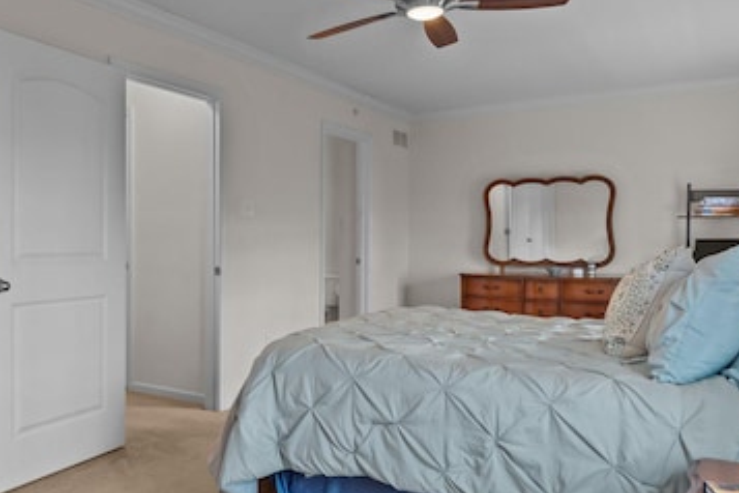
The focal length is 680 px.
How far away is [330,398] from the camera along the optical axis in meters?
2.42

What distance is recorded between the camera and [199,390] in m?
4.55

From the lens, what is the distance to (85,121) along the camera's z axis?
3347 mm

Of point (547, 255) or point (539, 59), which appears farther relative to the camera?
point (547, 255)

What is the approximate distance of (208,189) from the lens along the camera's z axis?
4376 mm

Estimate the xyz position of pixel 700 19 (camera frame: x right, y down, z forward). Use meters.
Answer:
(1.92, -1.32, 4.04)

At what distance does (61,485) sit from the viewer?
3.05 meters

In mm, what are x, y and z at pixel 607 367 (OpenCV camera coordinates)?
(758, 389, 2192)

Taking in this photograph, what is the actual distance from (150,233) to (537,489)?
143 inches

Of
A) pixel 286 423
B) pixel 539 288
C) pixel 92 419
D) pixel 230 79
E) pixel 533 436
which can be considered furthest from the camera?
pixel 539 288

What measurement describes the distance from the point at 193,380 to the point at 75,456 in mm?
1314

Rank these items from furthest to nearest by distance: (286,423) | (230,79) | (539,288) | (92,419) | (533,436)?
(539,288) → (230,79) → (92,419) → (286,423) → (533,436)

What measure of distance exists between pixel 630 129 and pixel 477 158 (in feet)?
4.43

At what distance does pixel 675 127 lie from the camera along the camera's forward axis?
5.65m

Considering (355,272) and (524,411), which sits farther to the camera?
(355,272)

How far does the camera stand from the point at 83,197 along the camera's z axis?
3.34 metres

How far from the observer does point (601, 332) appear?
306 centimetres

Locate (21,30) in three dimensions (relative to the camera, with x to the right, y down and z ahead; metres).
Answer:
(-1.65, -1.02, 3.13)

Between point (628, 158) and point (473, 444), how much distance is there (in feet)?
14.2

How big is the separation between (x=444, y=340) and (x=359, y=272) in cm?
337

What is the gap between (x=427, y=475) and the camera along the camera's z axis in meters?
2.20

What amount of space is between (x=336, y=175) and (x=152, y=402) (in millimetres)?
3162

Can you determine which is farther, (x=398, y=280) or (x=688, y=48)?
(x=398, y=280)
